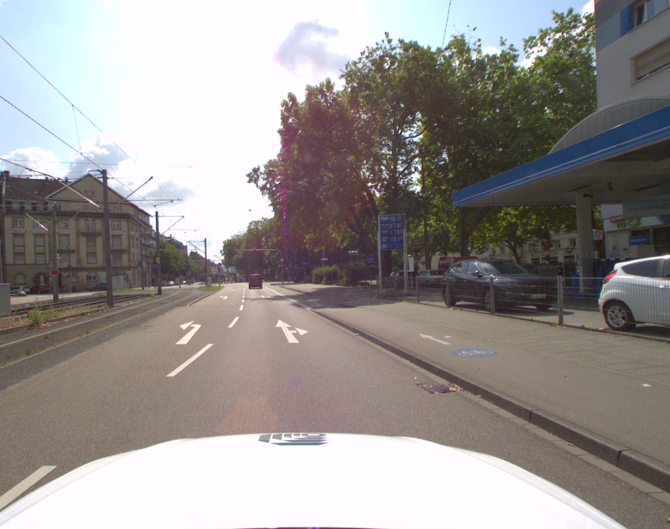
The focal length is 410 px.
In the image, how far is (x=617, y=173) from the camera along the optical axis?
15.3m

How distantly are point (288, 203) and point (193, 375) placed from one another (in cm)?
3051

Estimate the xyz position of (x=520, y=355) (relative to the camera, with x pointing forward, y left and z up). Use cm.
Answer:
(697, -290, -145)

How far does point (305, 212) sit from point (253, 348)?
29.3m

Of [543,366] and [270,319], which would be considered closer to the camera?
[543,366]

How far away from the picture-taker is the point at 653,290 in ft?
26.8

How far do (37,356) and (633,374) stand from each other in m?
9.77

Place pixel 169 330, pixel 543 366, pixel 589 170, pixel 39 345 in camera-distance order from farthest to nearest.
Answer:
pixel 589 170
pixel 169 330
pixel 39 345
pixel 543 366

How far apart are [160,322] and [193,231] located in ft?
83.3

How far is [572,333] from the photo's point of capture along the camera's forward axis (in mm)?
8591

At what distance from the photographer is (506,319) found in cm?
1089

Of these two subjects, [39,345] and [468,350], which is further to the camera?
[39,345]

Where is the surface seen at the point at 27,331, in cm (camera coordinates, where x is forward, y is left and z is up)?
(1121, 919, -198)

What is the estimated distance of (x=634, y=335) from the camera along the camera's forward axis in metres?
7.95

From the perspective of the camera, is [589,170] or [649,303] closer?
[649,303]

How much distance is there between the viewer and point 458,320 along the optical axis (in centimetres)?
1137

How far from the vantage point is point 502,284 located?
11840 mm

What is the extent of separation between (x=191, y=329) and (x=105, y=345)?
2.83m

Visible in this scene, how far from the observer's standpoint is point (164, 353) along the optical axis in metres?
7.82

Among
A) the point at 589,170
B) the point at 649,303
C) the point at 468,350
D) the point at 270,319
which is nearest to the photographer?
the point at 468,350

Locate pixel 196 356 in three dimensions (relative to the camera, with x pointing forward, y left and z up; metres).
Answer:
(7.47, 2.65, -1.72)

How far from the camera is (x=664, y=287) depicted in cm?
801

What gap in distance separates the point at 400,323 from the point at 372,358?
3.88 meters
